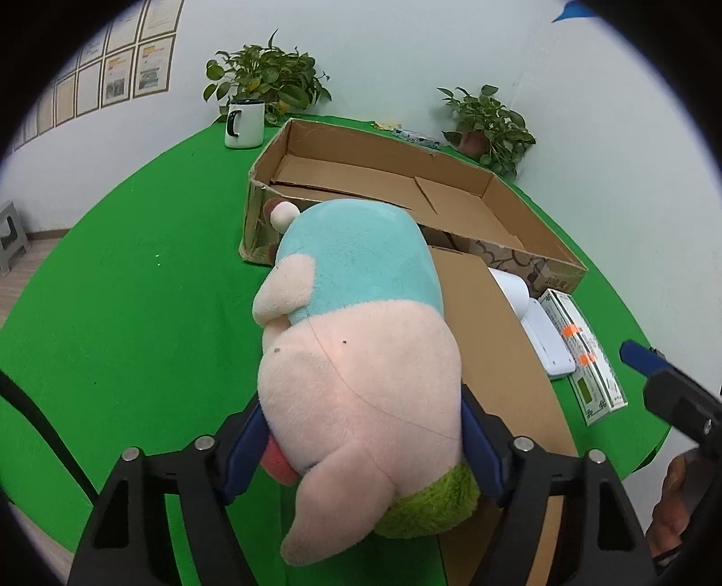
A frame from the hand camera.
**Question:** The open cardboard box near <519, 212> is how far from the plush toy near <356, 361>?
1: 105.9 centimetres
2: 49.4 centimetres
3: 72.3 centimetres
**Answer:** 2

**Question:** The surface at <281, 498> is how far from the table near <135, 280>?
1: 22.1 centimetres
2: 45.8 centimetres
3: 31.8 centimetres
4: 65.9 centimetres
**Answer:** 1

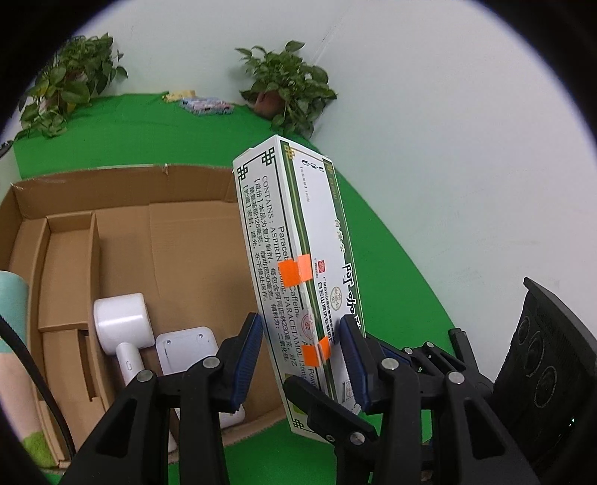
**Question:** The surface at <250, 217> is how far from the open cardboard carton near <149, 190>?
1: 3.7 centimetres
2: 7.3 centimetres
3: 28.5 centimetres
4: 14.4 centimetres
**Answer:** 3

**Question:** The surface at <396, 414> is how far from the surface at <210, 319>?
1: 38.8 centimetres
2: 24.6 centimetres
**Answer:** 2

